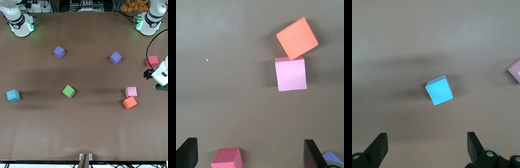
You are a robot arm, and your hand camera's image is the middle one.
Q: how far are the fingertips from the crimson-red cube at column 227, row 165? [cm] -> 33.9 cm.
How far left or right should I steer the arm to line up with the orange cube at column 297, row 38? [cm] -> 7.8 cm right.
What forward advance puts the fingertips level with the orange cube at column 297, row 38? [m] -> 0.201 m.
